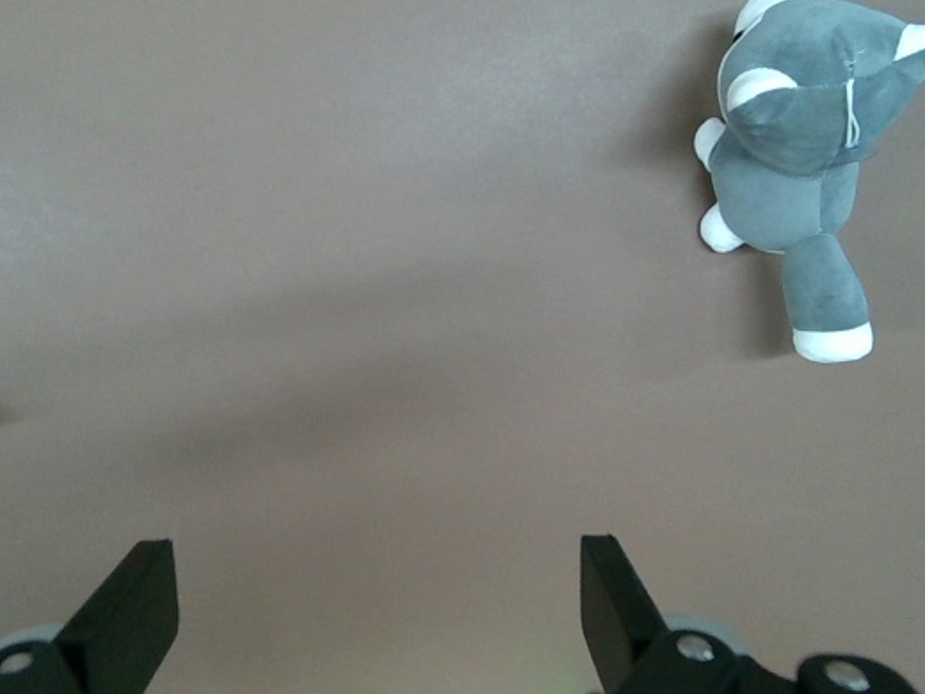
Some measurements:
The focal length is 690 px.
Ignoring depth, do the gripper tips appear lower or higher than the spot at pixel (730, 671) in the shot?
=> higher
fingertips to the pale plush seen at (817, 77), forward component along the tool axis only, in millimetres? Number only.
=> 283
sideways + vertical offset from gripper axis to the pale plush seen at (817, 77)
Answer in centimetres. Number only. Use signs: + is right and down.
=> [26.0, -16.6]
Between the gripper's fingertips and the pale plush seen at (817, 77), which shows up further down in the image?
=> the gripper's fingertips
